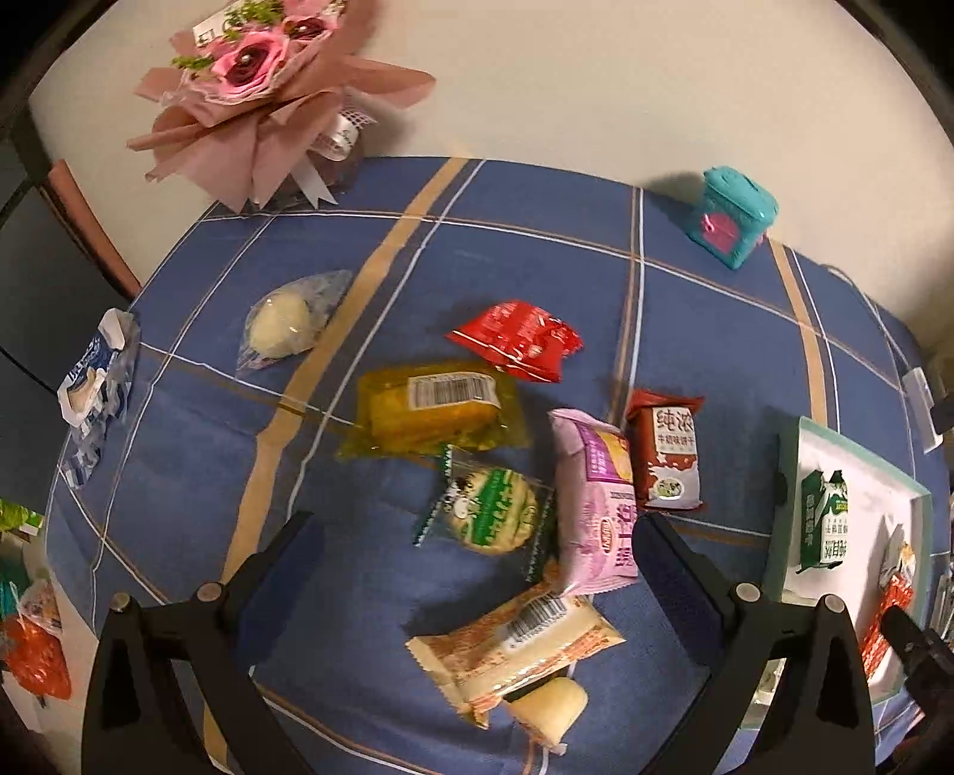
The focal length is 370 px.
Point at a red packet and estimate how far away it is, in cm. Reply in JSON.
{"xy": [515, 340], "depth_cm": 20.9}
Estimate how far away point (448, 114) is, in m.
0.340
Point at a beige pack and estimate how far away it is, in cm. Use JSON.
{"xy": [515, 646], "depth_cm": 14.7}
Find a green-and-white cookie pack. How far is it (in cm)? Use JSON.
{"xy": [491, 509], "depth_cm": 19.4}
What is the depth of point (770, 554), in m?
0.176
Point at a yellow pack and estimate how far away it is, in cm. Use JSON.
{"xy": [431, 411], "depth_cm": 19.6}
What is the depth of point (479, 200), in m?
0.340
